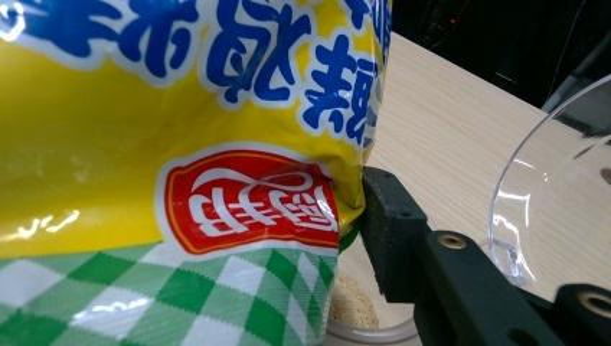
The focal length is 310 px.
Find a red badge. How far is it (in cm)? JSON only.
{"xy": [247, 196], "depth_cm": 8.2}
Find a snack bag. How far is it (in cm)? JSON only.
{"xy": [162, 224], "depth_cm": 7.0}
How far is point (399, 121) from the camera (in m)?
0.37
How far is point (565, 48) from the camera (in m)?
1.56
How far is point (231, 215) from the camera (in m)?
0.08
